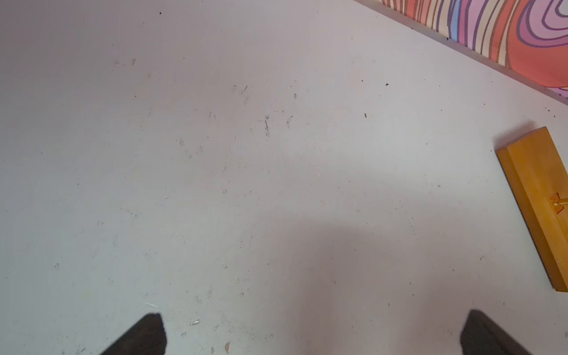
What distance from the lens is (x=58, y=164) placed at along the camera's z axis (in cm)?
26.3

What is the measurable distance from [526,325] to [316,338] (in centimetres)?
31.4

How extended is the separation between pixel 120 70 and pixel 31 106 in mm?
73

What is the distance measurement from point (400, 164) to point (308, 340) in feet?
0.721

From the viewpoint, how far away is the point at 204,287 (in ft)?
0.915

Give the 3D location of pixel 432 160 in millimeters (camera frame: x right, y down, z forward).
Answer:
(204, -22, 393)

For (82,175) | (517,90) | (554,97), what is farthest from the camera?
(554,97)

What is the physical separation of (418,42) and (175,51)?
0.343 metres

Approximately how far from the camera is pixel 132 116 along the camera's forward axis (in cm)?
28.7

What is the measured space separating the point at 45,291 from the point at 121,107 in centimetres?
14.9

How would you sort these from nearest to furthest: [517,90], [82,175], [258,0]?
[82,175], [258,0], [517,90]

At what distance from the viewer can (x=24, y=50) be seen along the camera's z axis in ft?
0.888

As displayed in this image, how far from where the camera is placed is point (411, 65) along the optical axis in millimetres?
415

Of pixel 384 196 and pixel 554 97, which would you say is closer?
pixel 384 196

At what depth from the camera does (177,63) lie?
309 millimetres

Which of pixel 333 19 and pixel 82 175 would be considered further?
pixel 333 19

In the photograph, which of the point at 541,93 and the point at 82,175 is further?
the point at 541,93

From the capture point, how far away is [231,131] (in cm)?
31.3

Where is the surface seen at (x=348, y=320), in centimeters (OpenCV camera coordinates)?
(6.9, 13.9, 31.4)

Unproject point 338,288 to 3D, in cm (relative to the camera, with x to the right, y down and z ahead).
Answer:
(6.0, 10.9, 31.7)

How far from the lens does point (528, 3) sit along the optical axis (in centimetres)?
40.3

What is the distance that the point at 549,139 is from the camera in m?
0.454

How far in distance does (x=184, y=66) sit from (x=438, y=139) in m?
0.337
